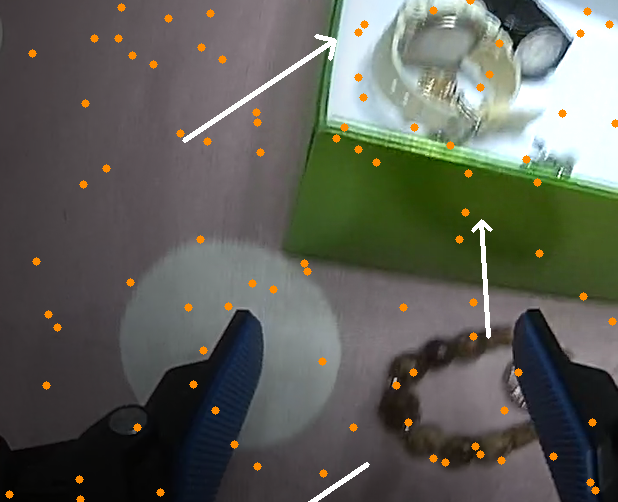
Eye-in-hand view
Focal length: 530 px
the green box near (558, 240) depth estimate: 0.148 metres
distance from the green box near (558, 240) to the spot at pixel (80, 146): 0.172 metres
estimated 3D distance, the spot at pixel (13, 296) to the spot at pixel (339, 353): 0.113 metres
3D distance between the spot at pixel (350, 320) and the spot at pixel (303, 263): 0.025 metres
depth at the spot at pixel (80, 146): 0.188 metres
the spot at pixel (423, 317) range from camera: 0.181 metres
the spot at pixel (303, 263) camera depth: 0.183 metres
